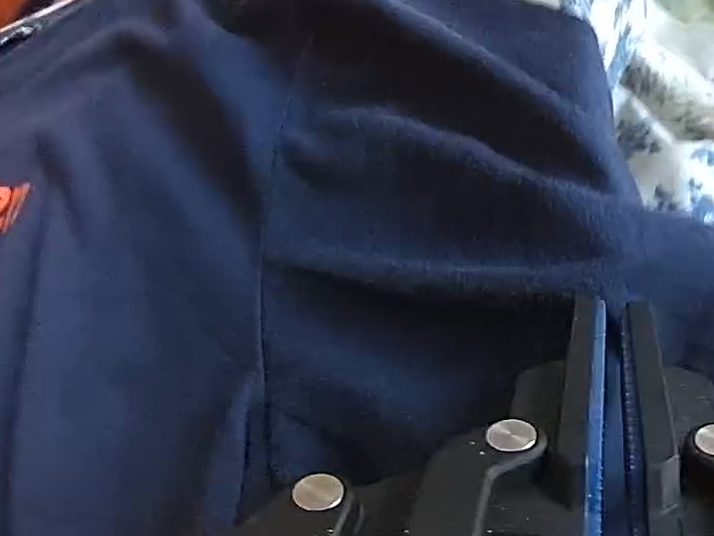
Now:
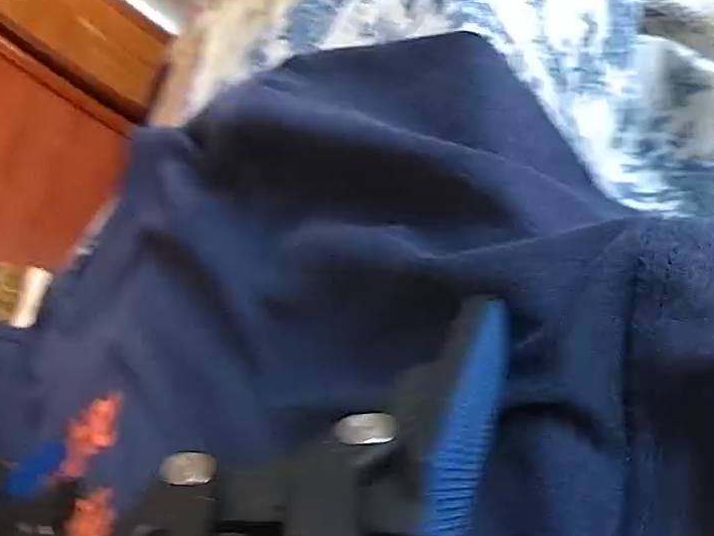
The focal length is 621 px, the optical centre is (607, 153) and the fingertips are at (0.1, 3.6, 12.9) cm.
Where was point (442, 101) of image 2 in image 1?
[542, 61]
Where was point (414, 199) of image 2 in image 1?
[505, 130]
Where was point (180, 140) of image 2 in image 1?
out of view
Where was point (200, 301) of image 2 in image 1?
[185, 130]
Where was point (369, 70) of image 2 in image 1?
[461, 1]
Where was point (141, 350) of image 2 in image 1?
[83, 152]
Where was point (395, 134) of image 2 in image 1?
[502, 67]
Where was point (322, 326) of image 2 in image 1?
[371, 204]
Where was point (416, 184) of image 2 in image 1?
[515, 118]
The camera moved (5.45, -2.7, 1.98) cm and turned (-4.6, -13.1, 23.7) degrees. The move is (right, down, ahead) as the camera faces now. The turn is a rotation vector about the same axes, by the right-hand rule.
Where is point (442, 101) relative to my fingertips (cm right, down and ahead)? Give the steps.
In image 1: (542, 61)
Lens distortion: small
Without the rotation = (542, 61) rotated by (4.6, 13.1, -23.7) degrees = (638, 16)
Disparity in x = 638 − 442 = 196 px
Pixels from centre = 638 − 607 = 31 px
Depth = (focal length × move right − pixels from centre × move ahead) / disparity = (621 × 5.45 − 31 × 1.98) / 196 = (3384.45 − 61.38) / 196 = 3323.07 / 196 = 17.0 cm
Right of the camera = (x − centre x) × depth / focal length = (442 − 607) × 17.0 / 621 = -4.5 cm
Down from the camera = (y − centre y) × depth / focal length = (101 − 153) × 17.0 / 621 = -1.4 cm
Offset = (right, down, depth) − fingertips = (-4.5, -1.4, 17.0) − (0.1, 3.6, 12.9) = (-4.6, -5.0, 4.1) cm
Would the fingertips close on that exact spot? no
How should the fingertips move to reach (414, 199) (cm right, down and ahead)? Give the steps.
In image 1: (505, 130)
Lens distortion: small
Without the rotation = (505, 130) rotated by (4.6, 13.1, -23.7) degrees = (633, 95)
Disparity in x = 633 − 414 = 219 px
Pixels from centre = 633 − 607 = 26 px
Depth = (focal length × move right − pixels from centre × move ahead) / disparity = (621 × 5.45 − 26 × 1.98) / 219 = (3384.45 − 51.48) / 219 = 3332.97 / 219 = 15.2 cm
Right of the camera ≈ -4.9 cm
Down from the camera ≈ 1.2 cm
Offset = (right, down, depth) − fingertips = (-4.9, 1.2, 15.2) − (0.1, 3.6, 12.9) = (-5.0, -2.4, 2.3) cm
Would the fingertips close on that exact spot? no
